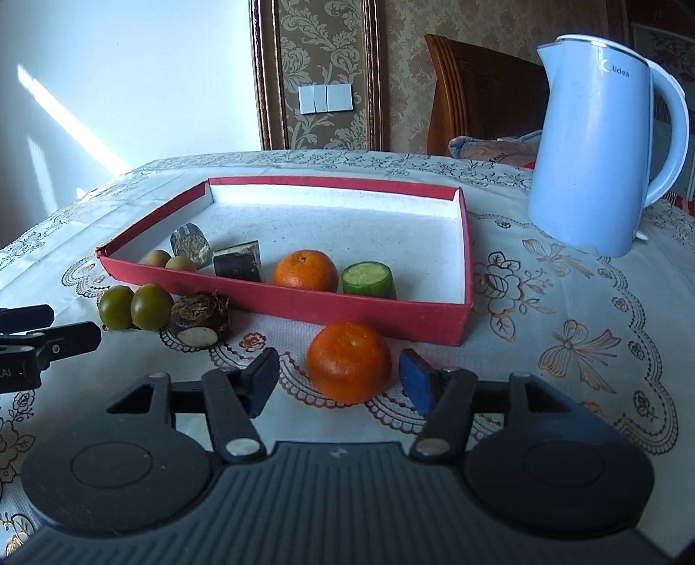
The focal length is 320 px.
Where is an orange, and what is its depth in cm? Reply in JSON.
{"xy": [348, 357], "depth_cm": 14.8}
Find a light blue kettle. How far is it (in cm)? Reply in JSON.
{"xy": [592, 189], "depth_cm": 24.6}
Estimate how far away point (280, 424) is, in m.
0.149
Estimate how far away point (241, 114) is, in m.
0.861
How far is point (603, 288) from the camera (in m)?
0.214
